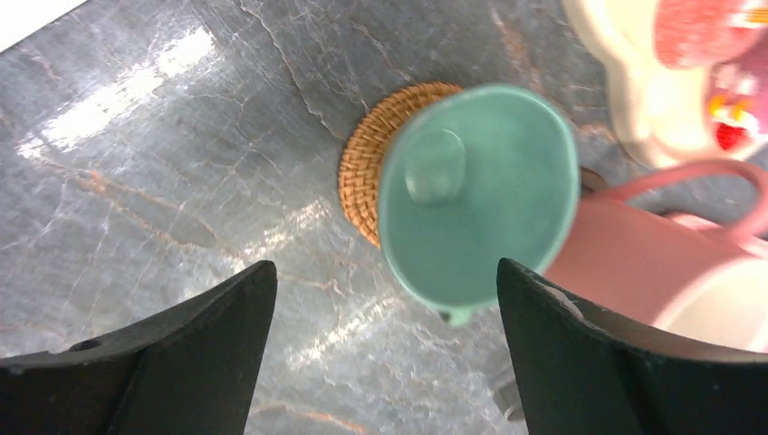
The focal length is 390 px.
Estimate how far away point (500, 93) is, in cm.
13.9
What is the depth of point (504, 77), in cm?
20.9
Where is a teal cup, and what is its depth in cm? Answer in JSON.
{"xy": [478, 181], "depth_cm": 20.7}
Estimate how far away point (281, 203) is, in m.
0.200
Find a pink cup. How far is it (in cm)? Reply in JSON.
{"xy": [673, 275], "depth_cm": 15.7}
